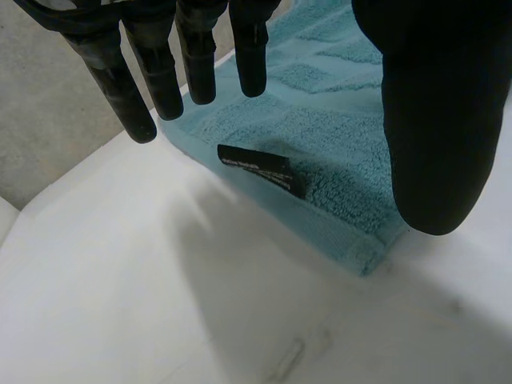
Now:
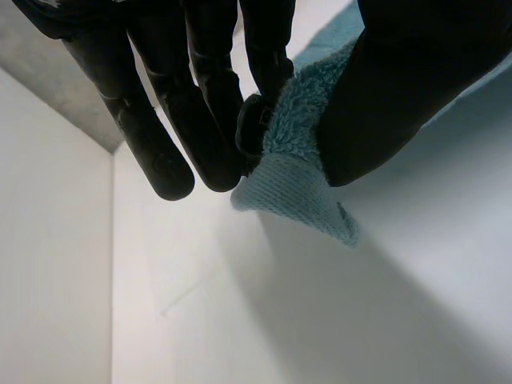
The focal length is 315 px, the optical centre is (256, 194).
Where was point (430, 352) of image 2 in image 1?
out of view
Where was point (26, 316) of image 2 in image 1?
out of view
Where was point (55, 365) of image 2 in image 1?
out of view
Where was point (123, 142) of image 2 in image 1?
[37, 196]
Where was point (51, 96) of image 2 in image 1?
out of view
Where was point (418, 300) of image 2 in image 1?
out of view
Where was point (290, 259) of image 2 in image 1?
out of view
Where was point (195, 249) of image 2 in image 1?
out of view
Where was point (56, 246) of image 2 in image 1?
out of view
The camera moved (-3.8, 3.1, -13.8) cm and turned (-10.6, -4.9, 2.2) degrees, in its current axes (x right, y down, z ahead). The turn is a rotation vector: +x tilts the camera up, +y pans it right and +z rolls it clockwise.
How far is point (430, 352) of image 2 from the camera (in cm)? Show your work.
Match in image 1: out of view, so can't triangulate
Depth: about 15.3 cm
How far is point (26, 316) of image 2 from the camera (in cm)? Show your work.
Match in image 1: out of view, so can't triangulate
Depth: about 27.4 cm
